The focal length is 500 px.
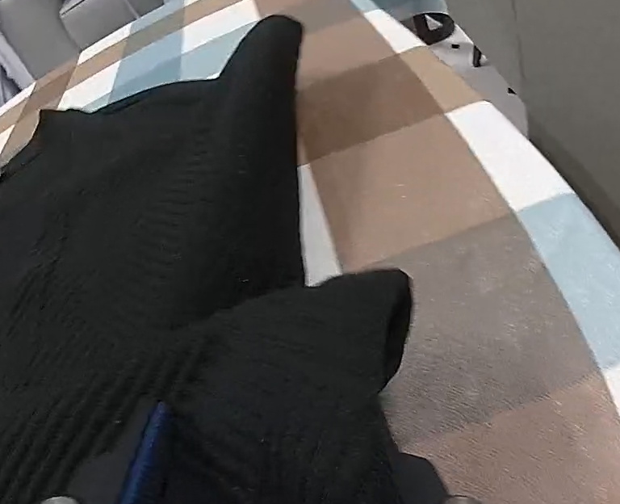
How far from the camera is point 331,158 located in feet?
0.739

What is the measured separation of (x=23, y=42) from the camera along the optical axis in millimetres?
1446

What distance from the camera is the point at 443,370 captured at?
14.7 cm

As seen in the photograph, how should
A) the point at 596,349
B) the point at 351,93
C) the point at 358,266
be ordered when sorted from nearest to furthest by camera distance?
1. the point at 596,349
2. the point at 358,266
3. the point at 351,93

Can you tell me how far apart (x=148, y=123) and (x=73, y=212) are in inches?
2.99

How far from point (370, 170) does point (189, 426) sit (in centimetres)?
13.8

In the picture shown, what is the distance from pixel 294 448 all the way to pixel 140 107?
26.4 cm

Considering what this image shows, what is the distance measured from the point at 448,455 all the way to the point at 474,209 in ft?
0.308

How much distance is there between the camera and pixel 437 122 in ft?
0.723

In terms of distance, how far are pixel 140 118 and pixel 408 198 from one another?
186mm

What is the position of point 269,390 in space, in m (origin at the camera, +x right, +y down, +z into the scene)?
(-0.010, 0.035, 0.122)

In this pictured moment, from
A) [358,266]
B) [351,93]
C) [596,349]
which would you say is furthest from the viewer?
[351,93]

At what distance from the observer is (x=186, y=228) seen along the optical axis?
0.190 m

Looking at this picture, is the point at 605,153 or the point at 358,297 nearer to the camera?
the point at 358,297

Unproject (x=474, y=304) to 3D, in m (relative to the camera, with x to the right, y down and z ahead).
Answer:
(0.055, 0.017, 0.157)

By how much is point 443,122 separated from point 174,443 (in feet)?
0.592

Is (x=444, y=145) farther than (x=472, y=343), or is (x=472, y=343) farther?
(x=444, y=145)

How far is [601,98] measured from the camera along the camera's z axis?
9.61 inches

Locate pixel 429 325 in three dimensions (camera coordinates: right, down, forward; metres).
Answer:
(0.040, 0.023, 0.158)

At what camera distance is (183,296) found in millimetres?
170

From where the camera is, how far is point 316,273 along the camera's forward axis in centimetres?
18.5

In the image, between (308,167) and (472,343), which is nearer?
(472,343)

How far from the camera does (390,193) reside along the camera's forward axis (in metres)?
0.201
